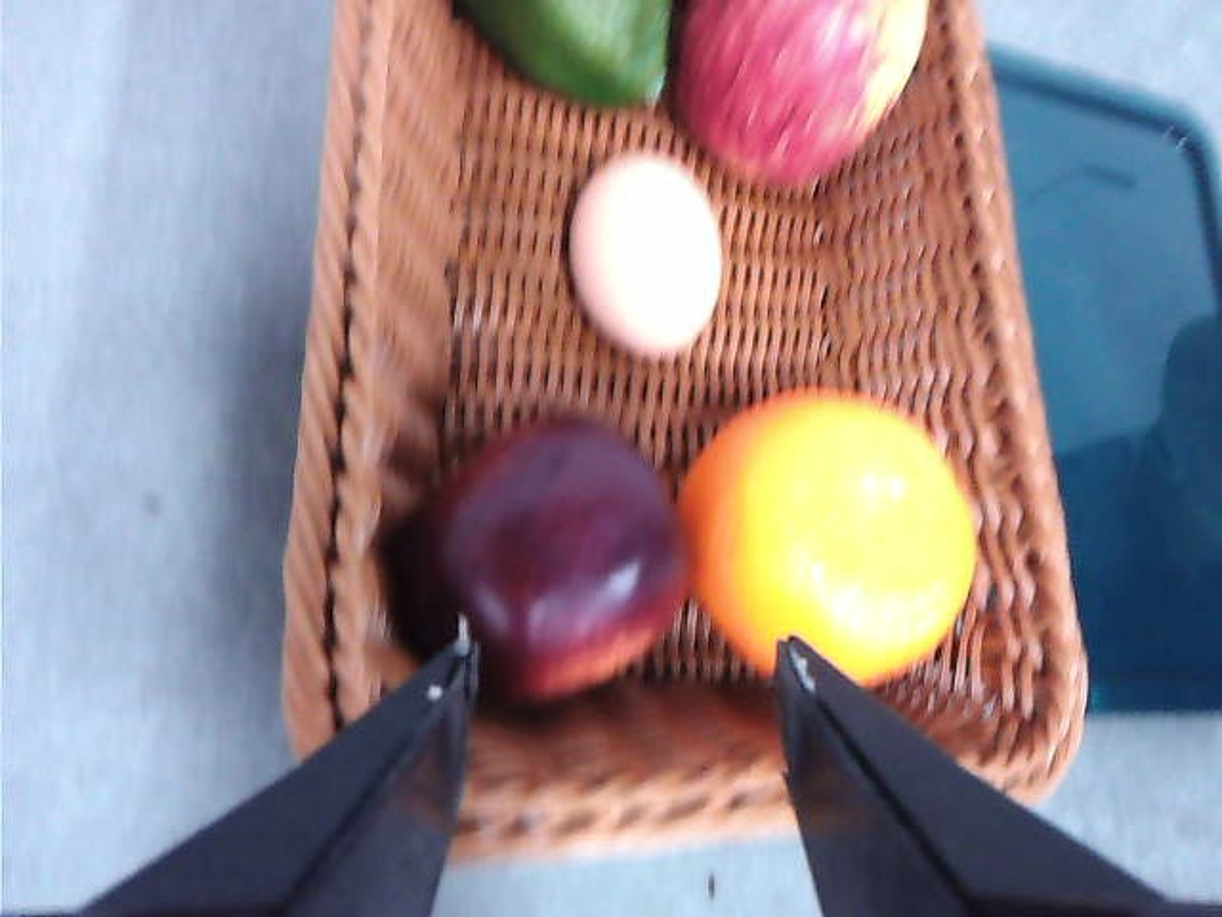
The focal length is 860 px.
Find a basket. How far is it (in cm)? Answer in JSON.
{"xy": [346, 480], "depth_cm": 17.9}
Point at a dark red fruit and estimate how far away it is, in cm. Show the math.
Position in the image: (556, 554)
Opposite edges: (455, 474), (632, 662)
Size in the image = sqrt((632 - 455)**2 + (662 - 474)**2) = 258 px
True size ~ 5.8 cm
Depth = focal length * true size / size in the image = 860 * 5.8 / 258 = 19.3 cm
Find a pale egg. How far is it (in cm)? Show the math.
Position in the image: (648, 255)
Opposite edges: (646, 151), (646, 358)
Size in the image = 358 - 151 = 207 px
True size ~ 6.1 cm
Depth = focal length * true size / size in the image = 860 * 6.1 / 207 = 25.3 cm
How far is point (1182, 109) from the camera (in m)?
0.411
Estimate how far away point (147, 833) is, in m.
0.204
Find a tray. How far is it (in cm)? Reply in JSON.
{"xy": [1127, 383], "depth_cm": 35.5}
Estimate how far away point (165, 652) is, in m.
0.216
